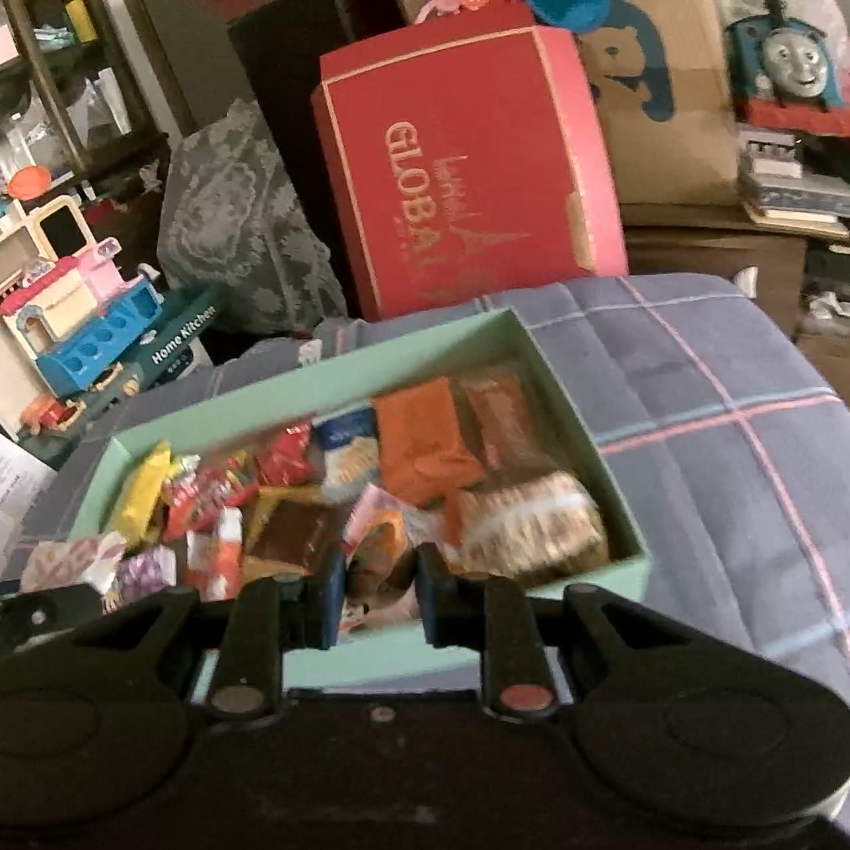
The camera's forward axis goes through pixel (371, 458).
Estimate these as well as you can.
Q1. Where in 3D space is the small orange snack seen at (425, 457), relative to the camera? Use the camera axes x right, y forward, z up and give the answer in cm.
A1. 2.9, 31.9, -1.4

